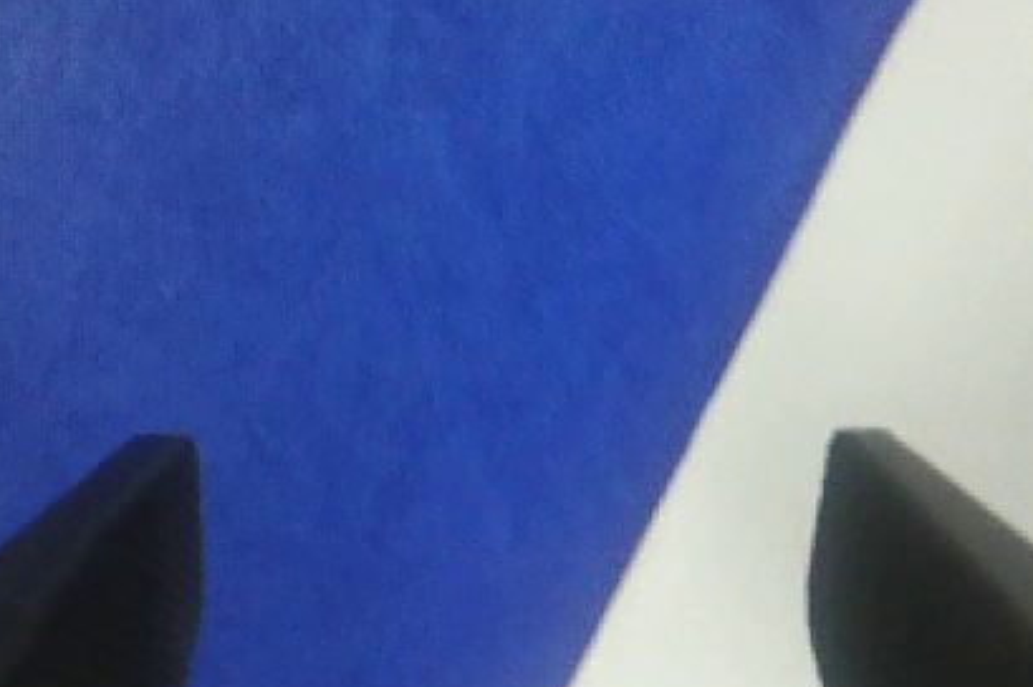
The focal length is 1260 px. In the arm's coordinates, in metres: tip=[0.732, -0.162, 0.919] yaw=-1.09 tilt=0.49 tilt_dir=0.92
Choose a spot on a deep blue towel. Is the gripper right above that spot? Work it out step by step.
Deep blue towel: at (314, 51)
Going straight down, the gripper lands at: (656, 389)
Gap right in the picture ≈ -0.087 m
Gap up in the picture ≈ 0.084 m
Picture right, in the arm's axes = (cos(yaw), sin(yaw)) = (cos(-1.09), sin(-1.09)) = (0.462, -0.887)
Picture up, in the arm's axes = (-sin(yaw), cos(yaw)) = (0.887, 0.462)
Move = gap right × picture right + gap up × picture up = -0.087 × (0.462, -0.887) + 0.084 × (0.887, 0.462) = (0.034, 0.116) m
New position = tip + move = (0.732, -0.162) + (0.034, 0.116) = (0.766, -0.046) m
Distance to move = √(0.034² + 0.116²) = 0.121 m
Lined up (within 0.02 m)? 0.121 ≥ 0.02, so no
